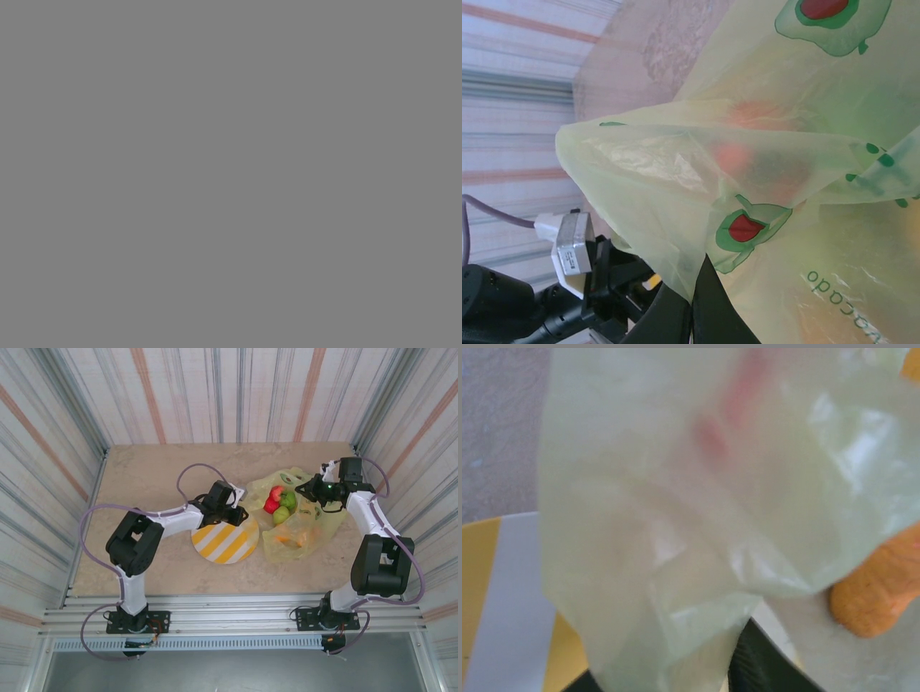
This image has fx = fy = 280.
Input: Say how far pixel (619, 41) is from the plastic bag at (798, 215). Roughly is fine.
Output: roughly 50 centimeters
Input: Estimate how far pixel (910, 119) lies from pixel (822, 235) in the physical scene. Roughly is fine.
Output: roughly 9 centimeters
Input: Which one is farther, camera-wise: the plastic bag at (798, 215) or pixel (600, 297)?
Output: pixel (600, 297)
